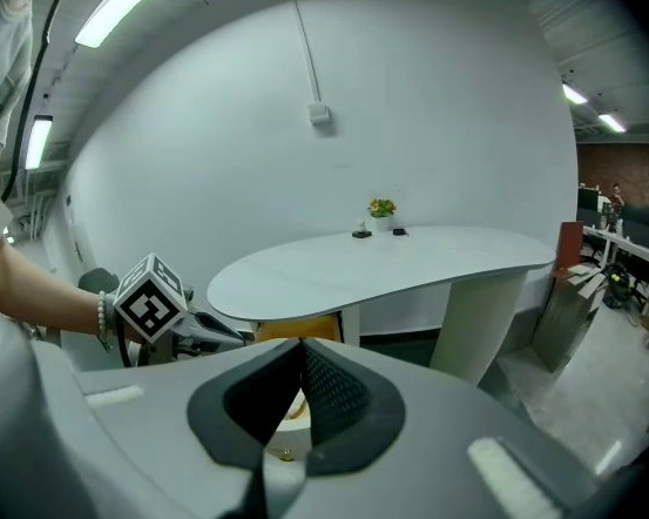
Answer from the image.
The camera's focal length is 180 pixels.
The distance between the lens and the surface at 293,327 is 49.5 cm.
The 3D distance between the surface at 303,168 and the surface at 234,337 comes to 76.9 cm.
Ranking the surface at 451,197 and the surface at 198,257 by depth, the farther comes out as the surface at 198,257.
Going straight from the surface at 412,149 to the surface at 451,197 covers 30.1 cm.
In this image, the depth of the surface at 193,105 is roughly 65.4 cm.
In camera coordinates, the surface at 303,168 has a depth of 77.5 cm.
